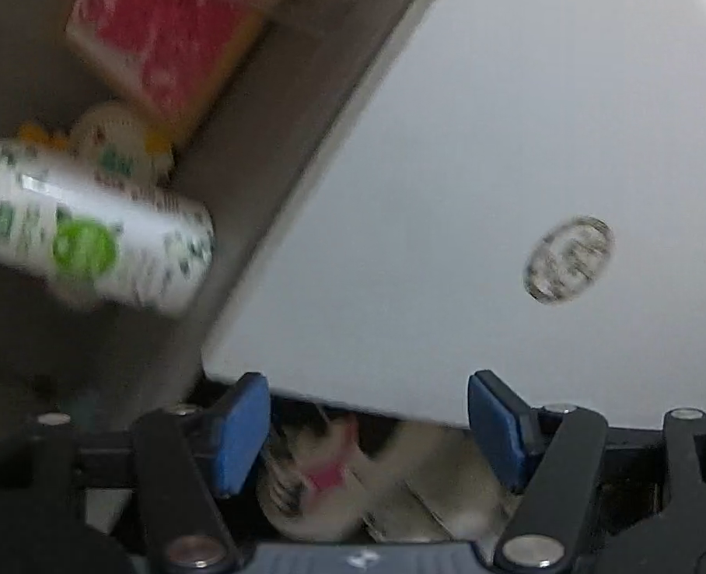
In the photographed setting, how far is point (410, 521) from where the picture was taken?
576mm

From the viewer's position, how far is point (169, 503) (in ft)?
0.236

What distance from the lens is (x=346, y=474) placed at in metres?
0.458

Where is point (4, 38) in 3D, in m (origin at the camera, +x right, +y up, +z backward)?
(-0.339, 0.239, -0.452)

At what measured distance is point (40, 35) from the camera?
0.464m

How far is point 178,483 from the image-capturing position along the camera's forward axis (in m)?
0.077

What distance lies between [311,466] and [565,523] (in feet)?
1.349

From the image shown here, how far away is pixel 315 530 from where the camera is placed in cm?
50.6

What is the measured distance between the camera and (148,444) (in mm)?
89

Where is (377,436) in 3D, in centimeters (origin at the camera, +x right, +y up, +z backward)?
(1.9, -11.7, -44.2)

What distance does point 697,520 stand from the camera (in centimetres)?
6.0

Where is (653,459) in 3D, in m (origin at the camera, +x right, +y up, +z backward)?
(0.051, -0.030, -0.087)

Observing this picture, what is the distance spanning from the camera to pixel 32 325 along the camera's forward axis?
598 millimetres
